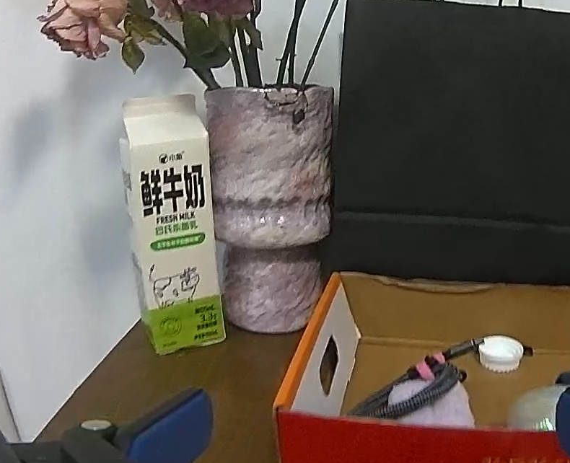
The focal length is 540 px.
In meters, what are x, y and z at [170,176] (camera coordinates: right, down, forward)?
(-0.100, -0.048, 0.461)

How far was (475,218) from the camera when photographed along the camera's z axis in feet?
1.530

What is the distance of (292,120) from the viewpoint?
1.524ft

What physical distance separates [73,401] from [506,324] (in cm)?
39.5

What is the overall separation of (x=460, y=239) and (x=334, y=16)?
0.275m

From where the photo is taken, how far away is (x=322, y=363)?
1.242 ft

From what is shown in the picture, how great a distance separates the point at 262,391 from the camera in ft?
1.419

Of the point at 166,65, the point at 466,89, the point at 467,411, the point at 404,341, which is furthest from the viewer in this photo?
the point at 166,65

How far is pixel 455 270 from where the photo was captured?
478mm

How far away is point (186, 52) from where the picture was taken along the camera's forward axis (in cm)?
46.2

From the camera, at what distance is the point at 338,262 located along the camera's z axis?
0.501m

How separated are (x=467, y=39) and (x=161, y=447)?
42.9cm

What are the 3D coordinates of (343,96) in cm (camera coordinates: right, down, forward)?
(5.0, -12.0, 46.7)

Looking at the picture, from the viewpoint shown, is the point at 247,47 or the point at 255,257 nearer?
the point at 247,47

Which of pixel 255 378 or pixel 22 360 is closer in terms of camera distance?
pixel 255 378

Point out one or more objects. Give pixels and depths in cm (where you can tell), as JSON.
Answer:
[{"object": "black paper bag", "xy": [475, 146], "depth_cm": 45.2}, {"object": "coiled cable", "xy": [416, 384]}, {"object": "white bottle cap", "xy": [501, 353], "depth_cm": 43.9}]

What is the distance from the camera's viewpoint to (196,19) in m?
0.462
